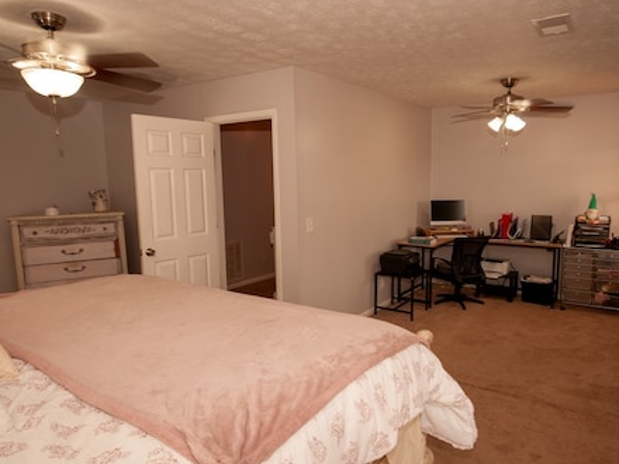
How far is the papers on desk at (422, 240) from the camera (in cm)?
493.8
